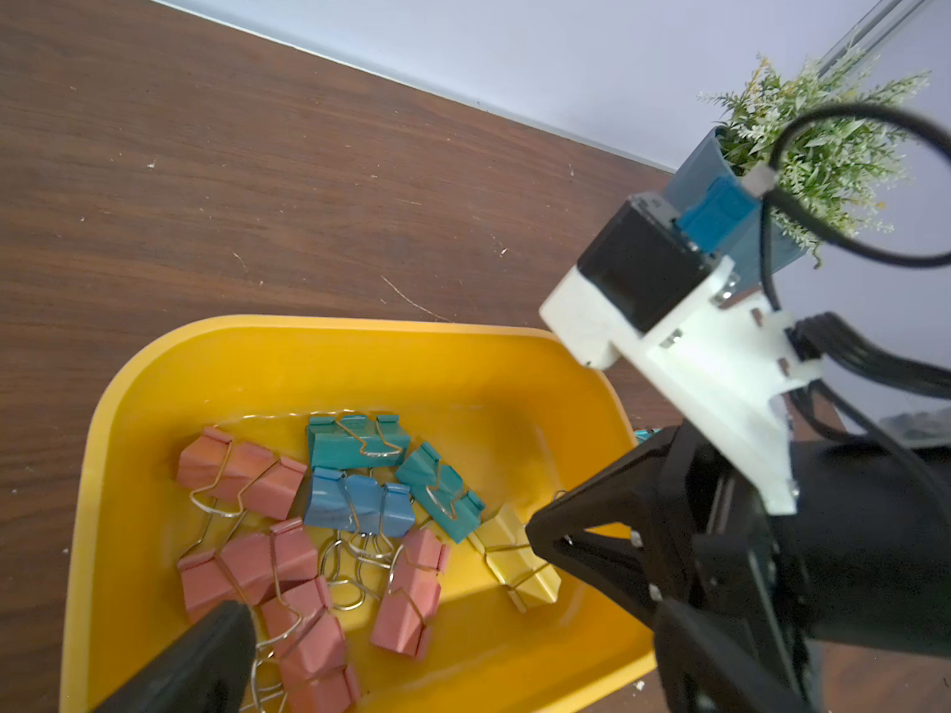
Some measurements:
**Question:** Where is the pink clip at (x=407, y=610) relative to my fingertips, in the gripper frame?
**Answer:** left: 0.8 inches, down: 3.7 inches, forward: 2.6 inches

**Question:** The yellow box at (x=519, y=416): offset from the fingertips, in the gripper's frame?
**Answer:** right: 2.0 inches, down: 2.8 inches, forward: 7.3 inches

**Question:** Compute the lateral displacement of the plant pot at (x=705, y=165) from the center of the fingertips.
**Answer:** right: 8.7 inches

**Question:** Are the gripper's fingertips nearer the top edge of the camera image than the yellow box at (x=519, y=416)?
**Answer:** no

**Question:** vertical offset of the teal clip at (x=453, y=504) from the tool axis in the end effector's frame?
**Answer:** down: 3.0 inches

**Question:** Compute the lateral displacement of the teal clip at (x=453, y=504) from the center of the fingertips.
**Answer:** right: 0.1 inches

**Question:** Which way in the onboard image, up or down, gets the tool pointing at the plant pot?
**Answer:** up

